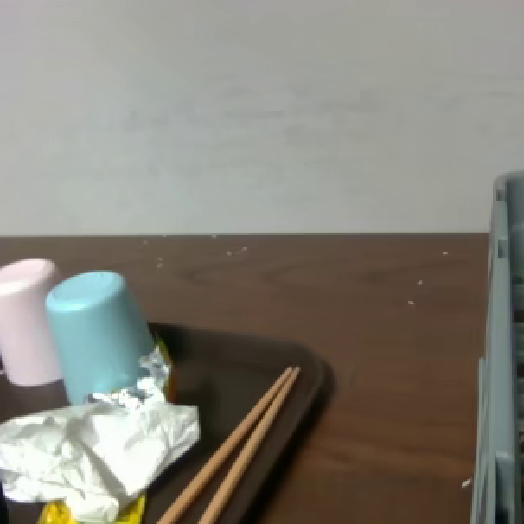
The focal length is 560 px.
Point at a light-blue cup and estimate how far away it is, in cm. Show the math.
Location: (99, 325)
Edge pixels: (56, 344), (145, 322)
Span in the image = √((145 − 56)² + (344 − 322)²) = 92 px
Real span ≈ 6.2 cm
Distance from the camera = focal length × real span / span in the image = 560 × 6.2 / 92 = 37.7 cm
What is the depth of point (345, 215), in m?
0.621
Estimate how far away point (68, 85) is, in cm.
63.9
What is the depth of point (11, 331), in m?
0.430
